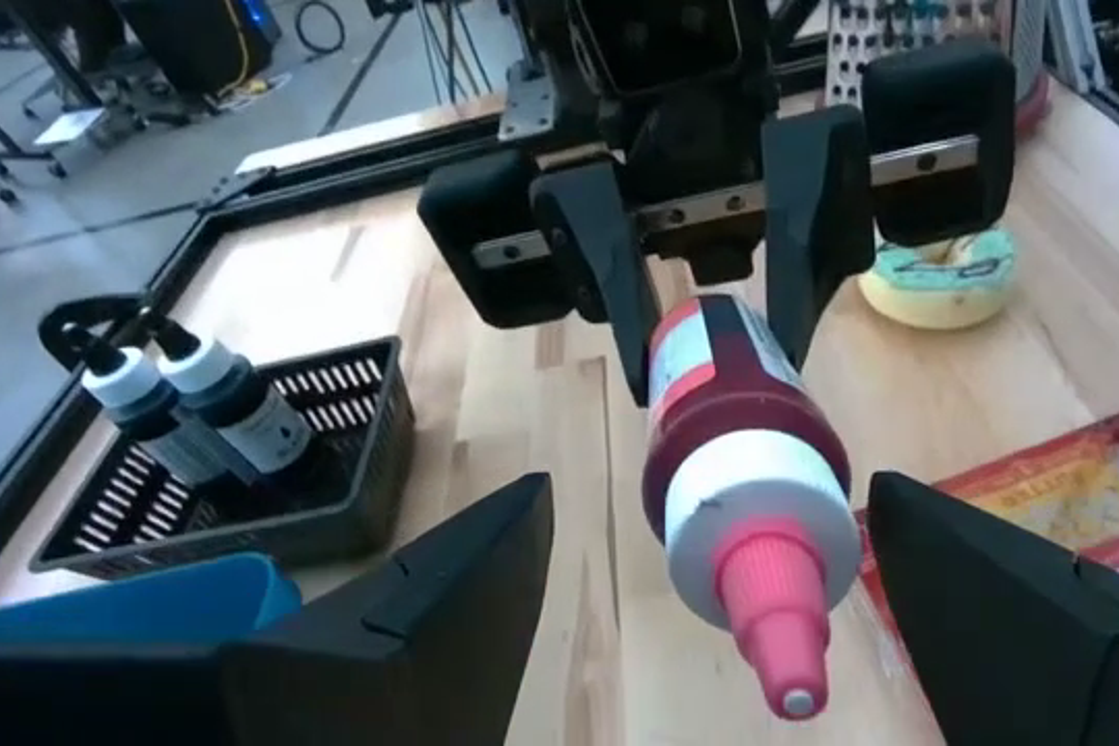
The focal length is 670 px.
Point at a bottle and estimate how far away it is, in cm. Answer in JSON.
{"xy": [747, 467], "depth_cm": 8.9}
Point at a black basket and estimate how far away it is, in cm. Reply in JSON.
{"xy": [139, 525], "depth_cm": 33.9}
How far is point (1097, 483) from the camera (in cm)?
25.7
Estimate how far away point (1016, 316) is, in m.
0.349
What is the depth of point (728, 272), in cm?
25.4
